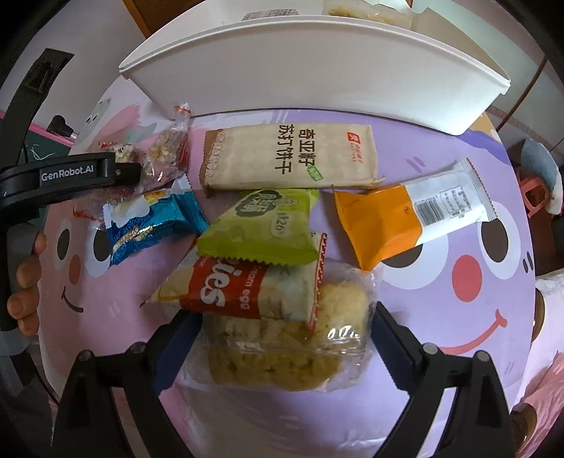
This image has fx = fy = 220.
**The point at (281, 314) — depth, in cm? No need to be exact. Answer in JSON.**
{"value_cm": 7}

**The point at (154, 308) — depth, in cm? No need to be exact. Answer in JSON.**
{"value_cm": 13}

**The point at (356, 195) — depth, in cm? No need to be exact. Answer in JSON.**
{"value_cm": 11}

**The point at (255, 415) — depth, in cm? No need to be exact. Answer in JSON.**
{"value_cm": 11}

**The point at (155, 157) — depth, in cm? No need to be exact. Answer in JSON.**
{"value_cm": 12}

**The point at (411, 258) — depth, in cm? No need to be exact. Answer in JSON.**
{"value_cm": 12}

